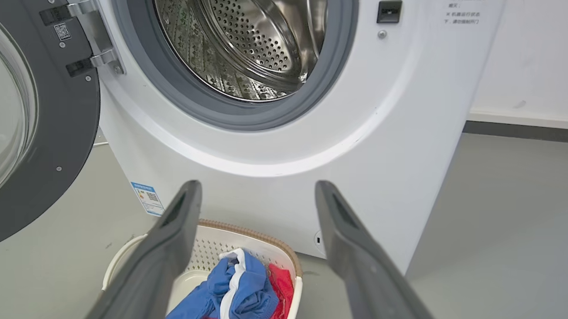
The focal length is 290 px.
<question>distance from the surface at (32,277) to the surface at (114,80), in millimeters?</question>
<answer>approx. 541 mm</answer>
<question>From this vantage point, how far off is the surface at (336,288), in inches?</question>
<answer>approx. 23 in</answer>
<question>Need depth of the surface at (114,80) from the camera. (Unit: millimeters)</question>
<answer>approx. 485 mm</answer>
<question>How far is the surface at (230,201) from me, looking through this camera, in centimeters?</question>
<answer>approx. 56 cm</answer>
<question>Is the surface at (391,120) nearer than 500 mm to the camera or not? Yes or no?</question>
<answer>yes</answer>
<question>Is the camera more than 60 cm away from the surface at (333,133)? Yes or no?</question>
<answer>no</answer>
